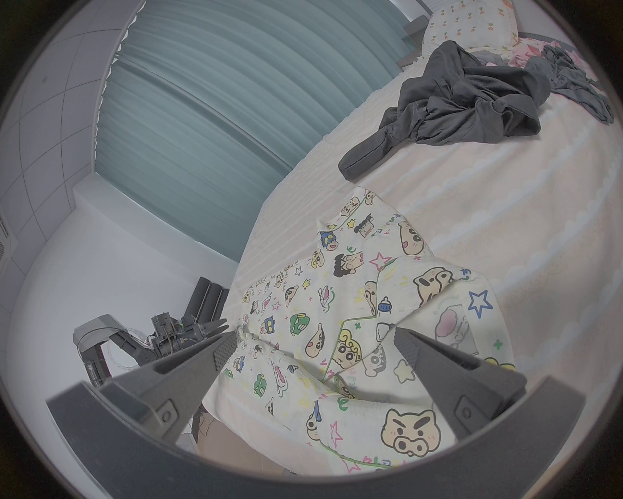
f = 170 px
Q: How far away does point (305, 106) sit from the point where this was shot?
A: 1.066 metres
Q: How far away does point (262, 150) sit from the point where this was shot?
A: 1.340 metres
Q: How far away does point (209, 120) sit from the point where this was shot?
A: 1.101 metres
Q: How far away does point (271, 242) sit from the point where this was shot?
A: 0.666 metres
